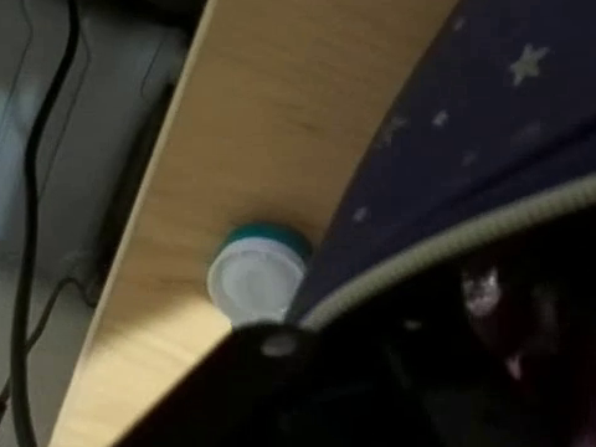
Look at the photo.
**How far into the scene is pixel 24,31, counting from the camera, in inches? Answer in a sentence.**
Pixel 24,31 lies at roughly 34.8 inches from the camera.

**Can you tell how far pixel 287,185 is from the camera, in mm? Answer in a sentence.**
Looking through the camera, pixel 287,185 is about 259 millimeters away.

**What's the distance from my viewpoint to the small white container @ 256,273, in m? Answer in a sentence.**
The distance between the lens and the small white container @ 256,273 is 0.261 meters.

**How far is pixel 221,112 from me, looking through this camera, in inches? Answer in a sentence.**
The camera sees pixel 221,112 at a depth of 9.8 inches.

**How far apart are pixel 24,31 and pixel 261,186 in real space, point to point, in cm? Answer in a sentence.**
The distance from pixel 24,31 to pixel 261,186 is 69.2 centimeters.

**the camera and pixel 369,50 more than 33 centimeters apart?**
no

